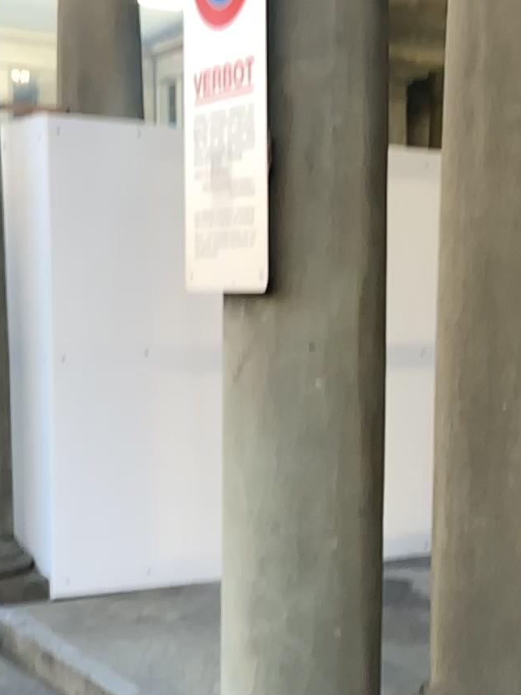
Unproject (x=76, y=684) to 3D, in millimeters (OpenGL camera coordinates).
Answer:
(-652, -1188, -4601)

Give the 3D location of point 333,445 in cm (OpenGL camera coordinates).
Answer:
(18, -24, -319)

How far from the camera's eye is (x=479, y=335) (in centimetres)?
354

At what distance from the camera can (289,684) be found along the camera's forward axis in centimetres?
320

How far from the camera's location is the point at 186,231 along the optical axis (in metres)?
3.36

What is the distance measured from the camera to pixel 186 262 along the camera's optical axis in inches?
132

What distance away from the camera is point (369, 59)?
3202mm

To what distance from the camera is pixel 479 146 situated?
11.5 feet

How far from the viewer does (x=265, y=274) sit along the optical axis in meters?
3.15

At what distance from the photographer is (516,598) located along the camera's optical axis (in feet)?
11.6

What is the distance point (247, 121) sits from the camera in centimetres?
319
